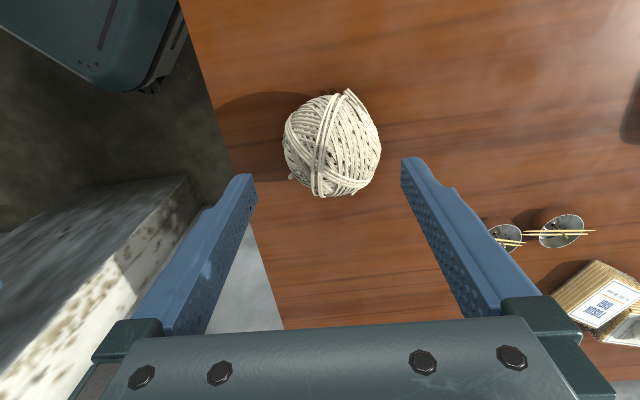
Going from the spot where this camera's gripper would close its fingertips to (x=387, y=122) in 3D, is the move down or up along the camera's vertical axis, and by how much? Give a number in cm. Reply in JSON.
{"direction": "up", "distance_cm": 5.1}

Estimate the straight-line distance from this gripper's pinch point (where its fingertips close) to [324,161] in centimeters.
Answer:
2.8

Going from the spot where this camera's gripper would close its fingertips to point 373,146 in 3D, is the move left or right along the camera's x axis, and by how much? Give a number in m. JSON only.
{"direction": "right", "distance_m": 0.032}

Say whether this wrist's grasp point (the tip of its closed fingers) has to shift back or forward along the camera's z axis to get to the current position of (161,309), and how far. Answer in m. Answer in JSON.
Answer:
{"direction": "back", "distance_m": 0.084}

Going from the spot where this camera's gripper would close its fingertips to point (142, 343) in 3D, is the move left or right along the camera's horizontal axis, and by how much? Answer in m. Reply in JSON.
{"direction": "left", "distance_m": 0.041}

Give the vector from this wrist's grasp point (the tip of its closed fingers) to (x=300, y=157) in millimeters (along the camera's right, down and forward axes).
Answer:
(-17, -16, 29)

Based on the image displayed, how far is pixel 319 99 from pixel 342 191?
0.215ft

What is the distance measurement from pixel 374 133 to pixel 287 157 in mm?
63

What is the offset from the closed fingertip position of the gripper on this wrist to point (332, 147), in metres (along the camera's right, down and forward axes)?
(0.004, -0.022, 0.023)

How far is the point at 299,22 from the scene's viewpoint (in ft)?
0.69

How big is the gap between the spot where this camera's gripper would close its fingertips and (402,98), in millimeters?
113

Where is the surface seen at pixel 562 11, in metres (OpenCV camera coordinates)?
(0.166, -0.129, 0.205)

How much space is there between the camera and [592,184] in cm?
26.9

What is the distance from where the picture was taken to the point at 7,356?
1.568 ft

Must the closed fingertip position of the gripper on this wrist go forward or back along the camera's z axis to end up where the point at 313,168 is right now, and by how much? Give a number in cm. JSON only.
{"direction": "forward", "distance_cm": 2.8}

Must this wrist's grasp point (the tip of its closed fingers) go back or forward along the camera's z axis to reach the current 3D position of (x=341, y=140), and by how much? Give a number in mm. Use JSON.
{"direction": "forward", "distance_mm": 21}

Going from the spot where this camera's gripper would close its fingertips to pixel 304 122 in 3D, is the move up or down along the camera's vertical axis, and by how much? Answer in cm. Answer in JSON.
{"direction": "up", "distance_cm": 3.9}

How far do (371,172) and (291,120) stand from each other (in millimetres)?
67

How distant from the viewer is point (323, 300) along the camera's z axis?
34.5 centimetres

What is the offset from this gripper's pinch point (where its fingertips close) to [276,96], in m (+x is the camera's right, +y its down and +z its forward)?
(-0.038, -0.069, 0.067)
